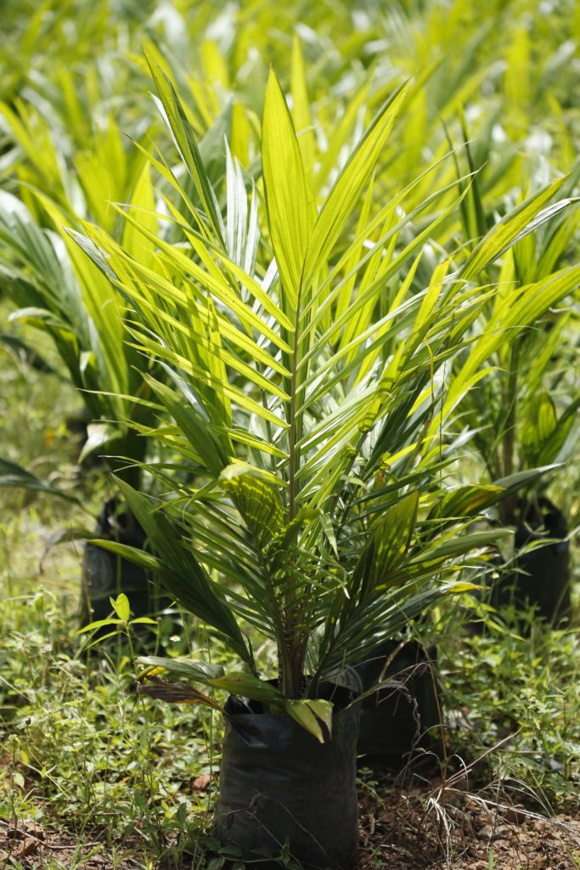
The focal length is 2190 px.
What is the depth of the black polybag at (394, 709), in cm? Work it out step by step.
Edges: (394, 640), (393, 769)
True span ≈ 29.1 cm
Span in the image = √((394 − 393)² + (769 − 640)²) = 129 px
Distance = focal length × true span ÷ span in the image = 2190 × 29.1 ÷ 129 = 494.0 cm
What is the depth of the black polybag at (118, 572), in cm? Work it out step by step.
Edges: (105, 502), (109, 615)
True span ≈ 27.7 cm
Span in the image = √((109 − 105)² + (615 − 502)²) = 113 px
Distance = focal length × true span ÷ span in the image = 2190 × 27.7 ÷ 113 = 536.8 cm
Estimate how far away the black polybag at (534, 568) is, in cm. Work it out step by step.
Edges: (543, 496), (544, 621)
True span ≈ 31.2 cm
Span in the image = √((544 − 543)² + (621 − 496)²) = 125 px
Distance = focal length × true span ÷ span in the image = 2190 × 31.2 ÷ 125 = 546.6 cm
